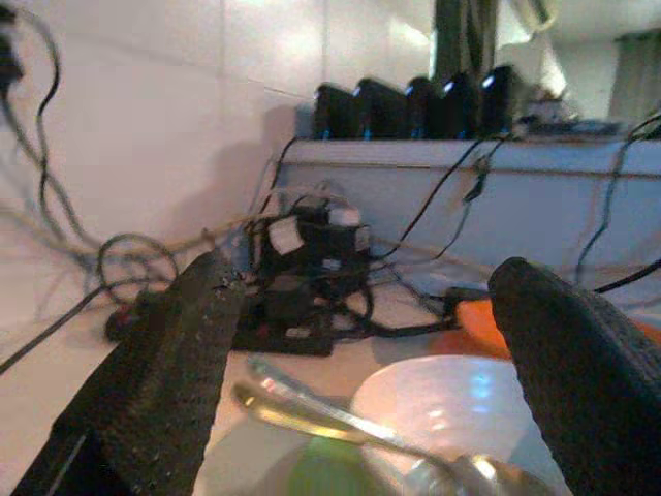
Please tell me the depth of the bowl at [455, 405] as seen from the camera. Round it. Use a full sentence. The picture puts the bowl at [455, 405] at a depth of 27 cm.
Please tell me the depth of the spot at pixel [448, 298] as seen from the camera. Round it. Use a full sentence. The picture puts the spot at pixel [448, 298] at a depth of 56 cm.
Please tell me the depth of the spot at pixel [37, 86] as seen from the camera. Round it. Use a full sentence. The picture puts the spot at pixel [37, 86] at a depth of 44 cm.
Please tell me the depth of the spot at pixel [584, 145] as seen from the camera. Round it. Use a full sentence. The picture puts the spot at pixel [584, 145] at a depth of 48 cm.
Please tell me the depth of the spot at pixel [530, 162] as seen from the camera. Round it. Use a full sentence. The picture puts the spot at pixel [530, 162] at a depth of 52 cm.
